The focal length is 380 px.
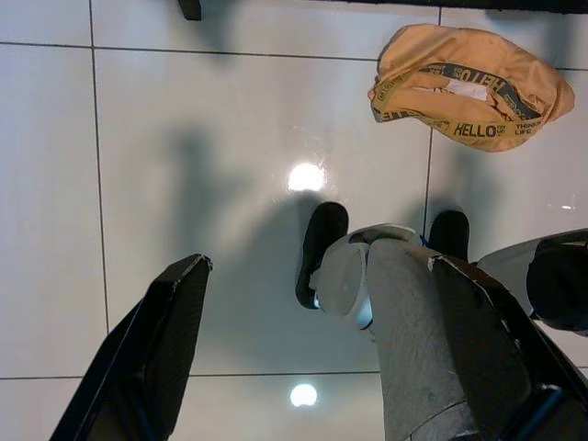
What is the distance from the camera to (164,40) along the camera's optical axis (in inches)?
24.00

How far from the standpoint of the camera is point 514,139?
66.6cm

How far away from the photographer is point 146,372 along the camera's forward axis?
69 mm

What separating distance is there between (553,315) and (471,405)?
25.9cm

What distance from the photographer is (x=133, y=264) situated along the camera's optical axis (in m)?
0.66

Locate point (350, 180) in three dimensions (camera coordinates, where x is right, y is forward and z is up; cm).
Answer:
(9.8, 66.5, 6.9)

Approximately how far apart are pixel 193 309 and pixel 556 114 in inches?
30.83

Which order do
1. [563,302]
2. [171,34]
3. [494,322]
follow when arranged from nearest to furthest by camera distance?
[494,322], [563,302], [171,34]

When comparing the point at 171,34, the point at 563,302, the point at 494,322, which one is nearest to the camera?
the point at 494,322

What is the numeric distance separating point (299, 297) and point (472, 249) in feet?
1.13

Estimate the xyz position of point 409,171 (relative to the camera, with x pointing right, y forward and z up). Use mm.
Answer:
(205, 671, 86)

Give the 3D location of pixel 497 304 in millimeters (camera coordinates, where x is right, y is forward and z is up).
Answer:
(44, 81, -19)

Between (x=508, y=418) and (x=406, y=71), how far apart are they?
0.64 m

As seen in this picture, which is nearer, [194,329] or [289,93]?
[194,329]

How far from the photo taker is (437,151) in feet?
2.20

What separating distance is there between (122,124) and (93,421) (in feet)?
2.13

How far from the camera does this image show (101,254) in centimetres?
65.3

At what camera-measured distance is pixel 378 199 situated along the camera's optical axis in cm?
67.5

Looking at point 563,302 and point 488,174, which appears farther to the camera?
point 488,174

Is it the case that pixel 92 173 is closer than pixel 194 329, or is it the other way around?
pixel 194 329

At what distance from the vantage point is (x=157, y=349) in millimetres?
73

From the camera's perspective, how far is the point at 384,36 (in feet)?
2.05

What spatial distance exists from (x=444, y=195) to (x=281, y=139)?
1.034 ft
